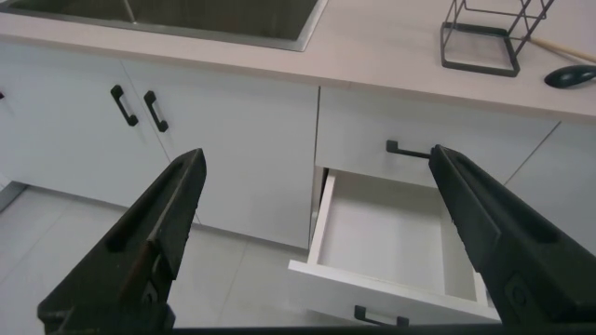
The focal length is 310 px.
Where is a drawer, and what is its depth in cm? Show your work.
Pixel: (365, 119)
Edge pixels: (319, 127), (526, 159)
Apparent span = √((526 - 319)² + (159 - 127)²) = 209 px
True span ≈ 37.6 cm
Depth = focal length × true span / apparent span = 310 × 37.6 / 209 = 55.8 cm
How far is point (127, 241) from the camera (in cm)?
8.2
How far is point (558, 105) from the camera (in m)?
0.466
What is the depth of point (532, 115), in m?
0.470
